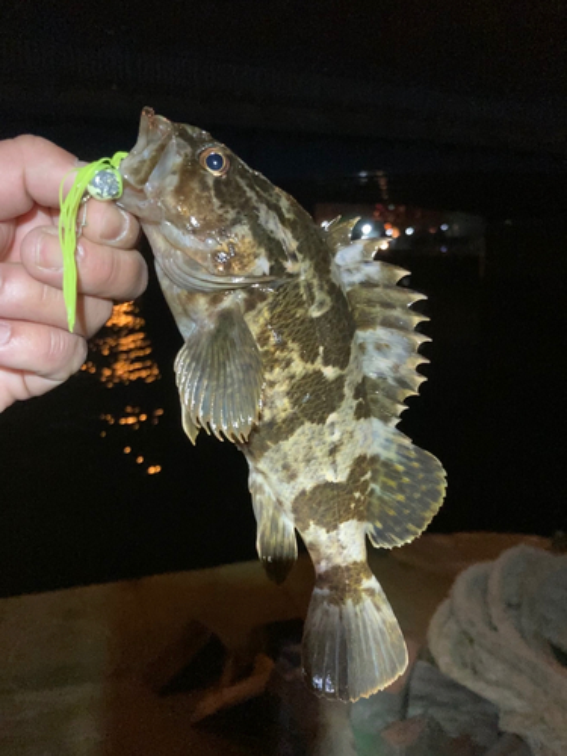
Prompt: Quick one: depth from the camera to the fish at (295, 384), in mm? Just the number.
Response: 181

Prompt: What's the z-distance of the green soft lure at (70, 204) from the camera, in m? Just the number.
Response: 0.160

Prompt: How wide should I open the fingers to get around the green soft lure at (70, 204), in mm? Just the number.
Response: 17

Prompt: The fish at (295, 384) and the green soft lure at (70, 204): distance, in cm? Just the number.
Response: 8.8

